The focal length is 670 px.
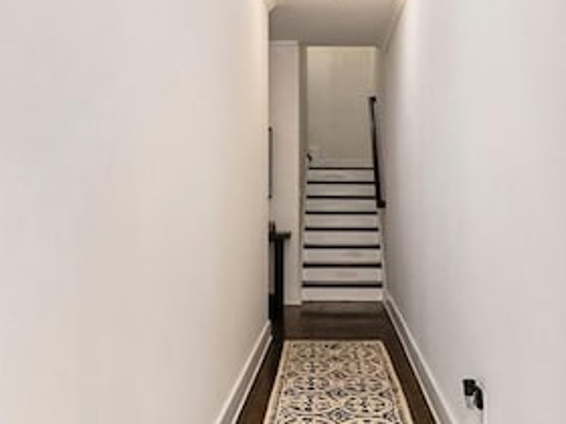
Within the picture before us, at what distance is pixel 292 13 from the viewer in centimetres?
569

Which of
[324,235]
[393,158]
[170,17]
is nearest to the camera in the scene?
[170,17]

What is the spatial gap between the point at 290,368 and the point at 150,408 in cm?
252

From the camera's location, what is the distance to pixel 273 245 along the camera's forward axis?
628 cm

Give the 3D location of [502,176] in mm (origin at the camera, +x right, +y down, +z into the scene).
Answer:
(696, -112, 2082)

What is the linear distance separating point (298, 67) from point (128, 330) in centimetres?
532

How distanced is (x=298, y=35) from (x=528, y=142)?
16.3 feet

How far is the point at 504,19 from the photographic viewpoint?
6.73 ft

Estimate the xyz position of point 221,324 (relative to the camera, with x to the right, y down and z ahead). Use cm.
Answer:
(-27, 50, 301)

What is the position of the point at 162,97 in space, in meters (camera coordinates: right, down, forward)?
(-0.35, -0.33, 1.99)

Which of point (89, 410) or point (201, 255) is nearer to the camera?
point (89, 410)

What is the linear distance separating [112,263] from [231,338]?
1.83 m

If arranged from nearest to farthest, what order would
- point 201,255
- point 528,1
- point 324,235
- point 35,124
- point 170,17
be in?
point 35,124, point 528,1, point 170,17, point 201,255, point 324,235

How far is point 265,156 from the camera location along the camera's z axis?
198 inches

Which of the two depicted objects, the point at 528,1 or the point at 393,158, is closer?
the point at 528,1

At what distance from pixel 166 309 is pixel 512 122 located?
1.17 m

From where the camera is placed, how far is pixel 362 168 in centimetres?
964

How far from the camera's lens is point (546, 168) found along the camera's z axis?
1.63 metres

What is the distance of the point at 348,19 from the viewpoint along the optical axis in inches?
233

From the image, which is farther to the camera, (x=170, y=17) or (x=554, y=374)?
(x=170, y=17)

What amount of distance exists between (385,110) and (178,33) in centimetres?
480

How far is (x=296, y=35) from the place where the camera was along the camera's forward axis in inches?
255

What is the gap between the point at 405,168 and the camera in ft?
16.4
